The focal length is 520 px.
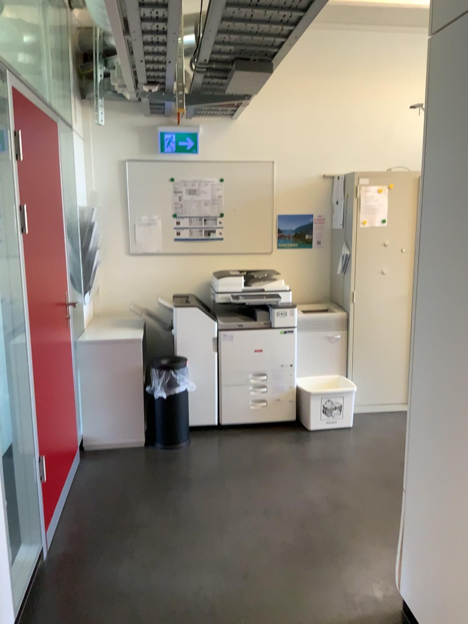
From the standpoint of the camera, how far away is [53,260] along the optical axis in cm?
275

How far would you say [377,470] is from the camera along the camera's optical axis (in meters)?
3.22

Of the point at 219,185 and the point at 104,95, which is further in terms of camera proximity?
the point at 219,185

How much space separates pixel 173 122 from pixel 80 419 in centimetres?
242

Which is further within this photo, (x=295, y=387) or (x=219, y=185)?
(x=219, y=185)

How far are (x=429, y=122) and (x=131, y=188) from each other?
287cm

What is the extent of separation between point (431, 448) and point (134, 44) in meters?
2.13

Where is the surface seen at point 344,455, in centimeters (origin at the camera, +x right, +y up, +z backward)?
(74, -100, -344)

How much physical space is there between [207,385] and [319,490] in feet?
3.80

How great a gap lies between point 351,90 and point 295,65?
0.50m

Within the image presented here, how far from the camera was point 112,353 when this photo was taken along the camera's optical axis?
3.48 meters

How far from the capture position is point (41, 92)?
10.9 feet

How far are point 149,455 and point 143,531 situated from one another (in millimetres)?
894

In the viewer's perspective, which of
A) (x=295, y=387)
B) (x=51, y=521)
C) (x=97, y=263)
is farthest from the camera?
(x=97, y=263)

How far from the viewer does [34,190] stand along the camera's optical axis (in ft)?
7.82

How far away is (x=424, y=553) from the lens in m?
1.84

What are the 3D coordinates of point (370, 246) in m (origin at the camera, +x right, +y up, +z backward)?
(1.06, 0.45, -3.98)

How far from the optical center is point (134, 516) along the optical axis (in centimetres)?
275

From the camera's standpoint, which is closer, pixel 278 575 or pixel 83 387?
pixel 278 575

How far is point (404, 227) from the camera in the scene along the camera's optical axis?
13.3ft

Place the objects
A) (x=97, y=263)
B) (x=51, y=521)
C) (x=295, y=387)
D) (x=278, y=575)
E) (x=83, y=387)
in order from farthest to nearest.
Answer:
(x=97, y=263)
(x=295, y=387)
(x=83, y=387)
(x=51, y=521)
(x=278, y=575)

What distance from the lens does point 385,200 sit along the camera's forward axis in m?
3.96

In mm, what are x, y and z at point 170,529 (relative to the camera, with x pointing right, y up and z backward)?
(-318, -1142, -2641)
